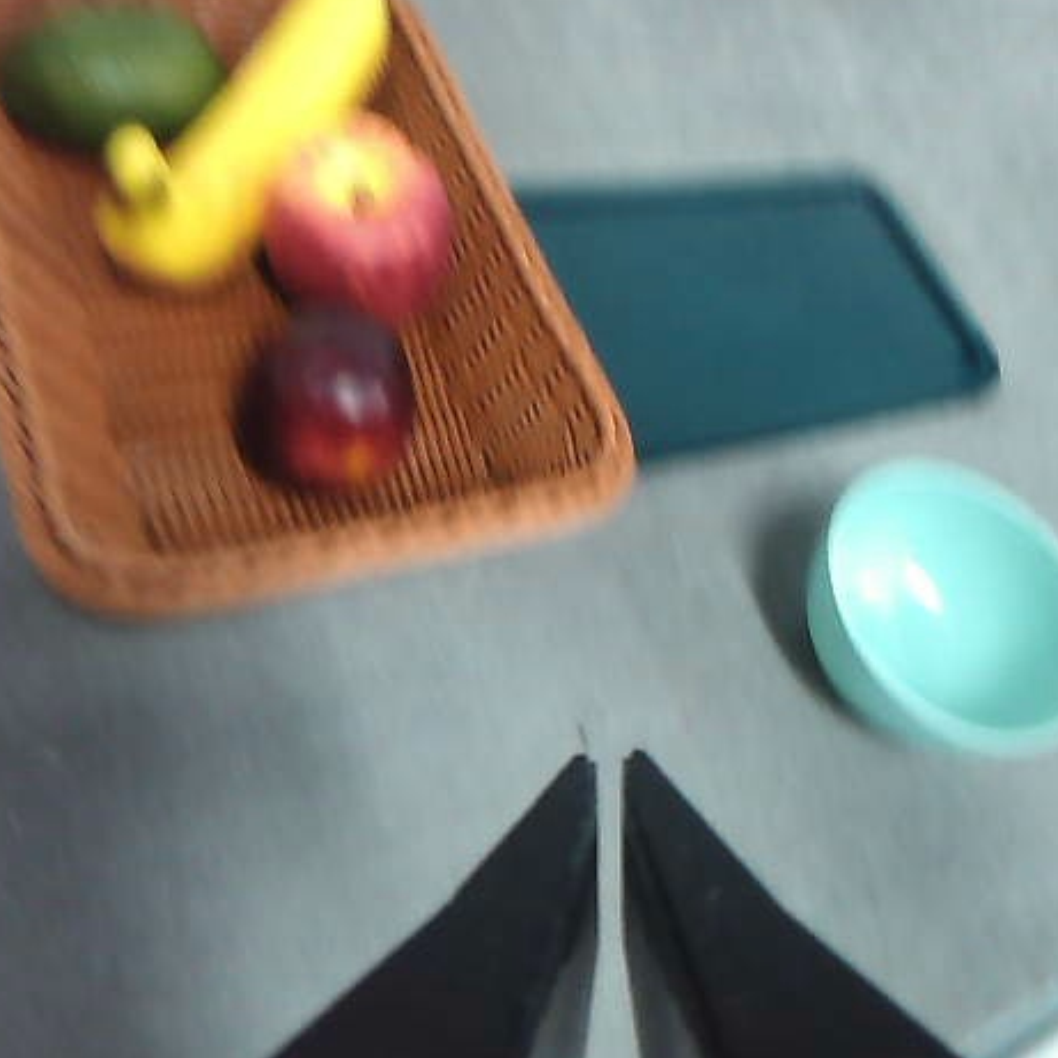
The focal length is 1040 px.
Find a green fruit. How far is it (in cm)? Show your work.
Location: (104, 69)
Edges: (1, 104), (214, 47)
Size in pixels = sqrt((214 - 1)^2 + (104 - 47)^2) = 220 px
True size ≈ 8.2 cm
Depth = focal length * true size / size in pixels = 1040 * 8.2 / 220 = 38.8 cm
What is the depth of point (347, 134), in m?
0.386
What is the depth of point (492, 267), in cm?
41.2
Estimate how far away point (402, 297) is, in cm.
39.0
